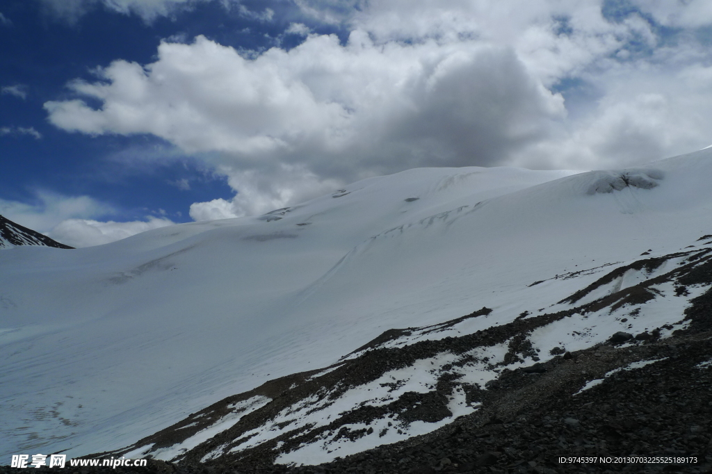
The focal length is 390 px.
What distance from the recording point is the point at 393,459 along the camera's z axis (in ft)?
24.6

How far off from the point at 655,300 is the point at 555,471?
12.5 metres

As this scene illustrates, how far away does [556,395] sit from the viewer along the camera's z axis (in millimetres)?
8922

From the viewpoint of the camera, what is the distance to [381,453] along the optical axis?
26.6 ft

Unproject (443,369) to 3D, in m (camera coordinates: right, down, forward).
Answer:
(2.91, 4.38, 12.83)

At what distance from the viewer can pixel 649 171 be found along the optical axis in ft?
165

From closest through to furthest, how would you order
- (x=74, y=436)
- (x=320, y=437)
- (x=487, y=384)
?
(x=320, y=437)
(x=487, y=384)
(x=74, y=436)

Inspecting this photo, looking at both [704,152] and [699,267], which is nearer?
[699,267]

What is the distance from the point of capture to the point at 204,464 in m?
11.0

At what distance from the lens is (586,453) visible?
19.4ft

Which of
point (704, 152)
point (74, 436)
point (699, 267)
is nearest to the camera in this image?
point (699, 267)

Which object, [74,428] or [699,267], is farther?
[74,428]

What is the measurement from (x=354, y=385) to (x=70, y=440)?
19.3 m

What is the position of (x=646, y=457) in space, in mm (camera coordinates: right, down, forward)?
(4065, 3091, 5438)

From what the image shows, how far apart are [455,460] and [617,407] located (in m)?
3.30

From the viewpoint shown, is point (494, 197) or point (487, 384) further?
point (494, 197)

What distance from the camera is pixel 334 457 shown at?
892 cm

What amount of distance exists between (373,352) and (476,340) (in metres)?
3.99

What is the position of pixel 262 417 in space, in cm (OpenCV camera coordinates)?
(-329, 635, 1366)

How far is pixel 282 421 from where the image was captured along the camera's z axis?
12.7 m

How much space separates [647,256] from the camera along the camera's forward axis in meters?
24.2

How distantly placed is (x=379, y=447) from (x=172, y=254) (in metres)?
69.9

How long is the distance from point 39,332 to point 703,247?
198 feet
